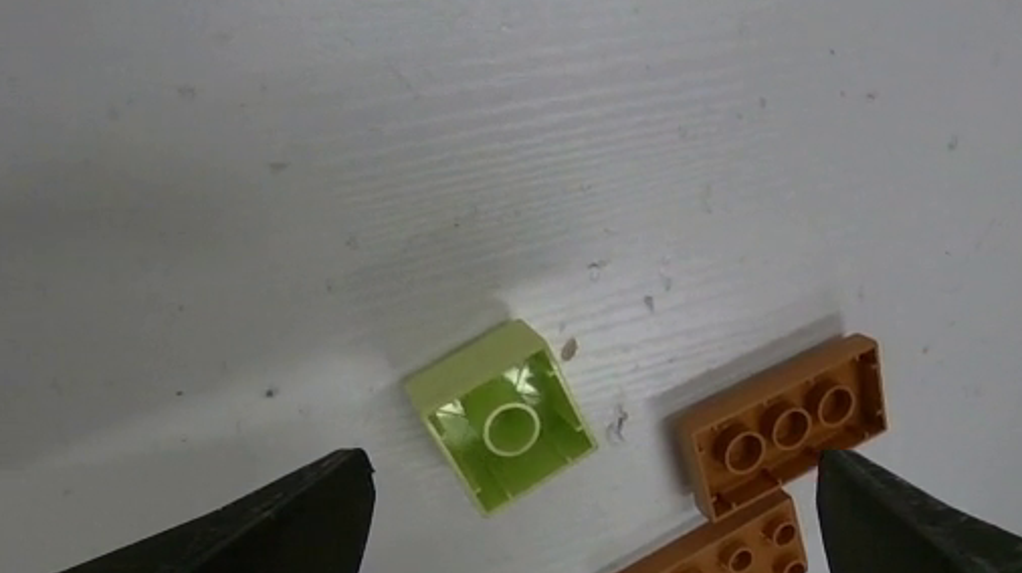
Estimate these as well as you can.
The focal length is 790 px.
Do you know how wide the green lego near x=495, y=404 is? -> I'd put it at 30 millimetres.
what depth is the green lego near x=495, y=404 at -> That's 174 millimetres.
